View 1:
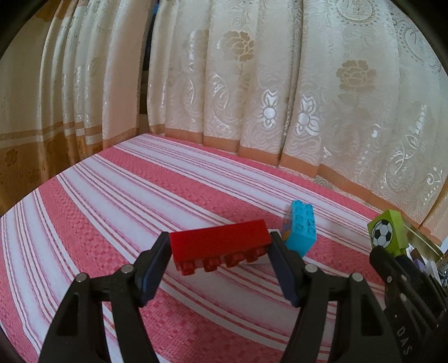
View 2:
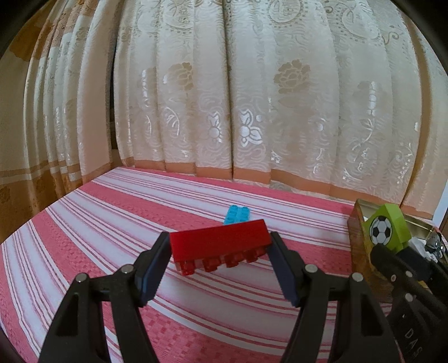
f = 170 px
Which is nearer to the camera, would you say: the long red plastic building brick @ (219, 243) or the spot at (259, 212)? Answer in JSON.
{"answer": "long red plastic building brick @ (219, 243)"}

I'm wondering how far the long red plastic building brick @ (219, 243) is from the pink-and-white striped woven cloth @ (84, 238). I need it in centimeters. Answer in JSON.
{"answer_cm": 25.3}

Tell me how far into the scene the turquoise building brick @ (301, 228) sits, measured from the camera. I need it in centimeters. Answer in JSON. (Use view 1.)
{"answer_cm": 16.7}

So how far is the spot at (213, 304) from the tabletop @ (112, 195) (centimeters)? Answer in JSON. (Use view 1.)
{"answer_cm": 20.9}

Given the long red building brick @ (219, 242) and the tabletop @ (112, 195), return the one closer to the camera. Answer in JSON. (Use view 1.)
{"answer": "long red building brick"}

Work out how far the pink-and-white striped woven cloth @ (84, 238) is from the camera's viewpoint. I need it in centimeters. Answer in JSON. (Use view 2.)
{"answer_cm": 20.9}

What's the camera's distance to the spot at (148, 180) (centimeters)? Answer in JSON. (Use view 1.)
{"answer_cm": 27.0}

